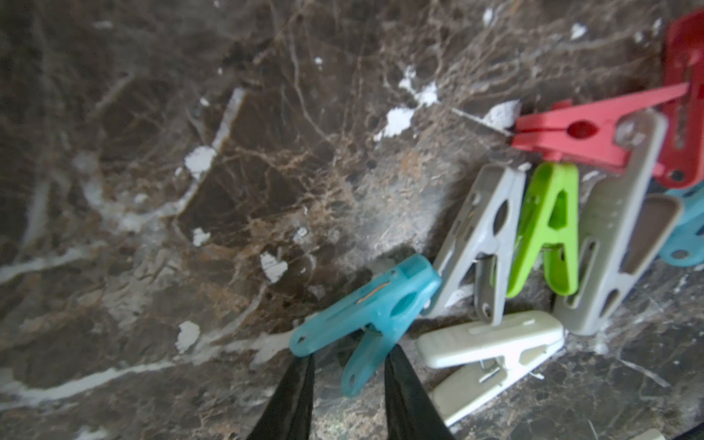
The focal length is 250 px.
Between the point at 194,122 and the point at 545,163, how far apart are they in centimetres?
11.7

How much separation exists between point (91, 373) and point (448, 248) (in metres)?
0.134

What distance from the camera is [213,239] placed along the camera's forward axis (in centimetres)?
8.1

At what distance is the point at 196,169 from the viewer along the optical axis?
0.249ft

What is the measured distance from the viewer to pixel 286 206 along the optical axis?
0.082 metres

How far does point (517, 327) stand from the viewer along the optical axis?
97mm

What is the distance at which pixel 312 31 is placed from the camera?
0.236 feet

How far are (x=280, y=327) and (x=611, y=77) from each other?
148 millimetres

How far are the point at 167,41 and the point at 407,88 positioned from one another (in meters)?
0.070

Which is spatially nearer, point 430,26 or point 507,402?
point 430,26

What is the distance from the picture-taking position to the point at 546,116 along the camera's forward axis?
2.96 inches

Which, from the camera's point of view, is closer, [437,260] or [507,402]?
[437,260]

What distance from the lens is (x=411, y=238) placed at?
9.2 centimetres

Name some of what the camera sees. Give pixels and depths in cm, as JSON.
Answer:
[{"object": "marble table", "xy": [190, 190], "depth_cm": 7.7}]

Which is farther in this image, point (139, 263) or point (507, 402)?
point (507, 402)

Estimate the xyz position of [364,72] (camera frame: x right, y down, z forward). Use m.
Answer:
(0.005, -0.043, 0.076)

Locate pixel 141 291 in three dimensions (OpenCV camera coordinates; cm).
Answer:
(-6.9, 2.2, 8.2)

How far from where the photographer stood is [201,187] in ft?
0.254
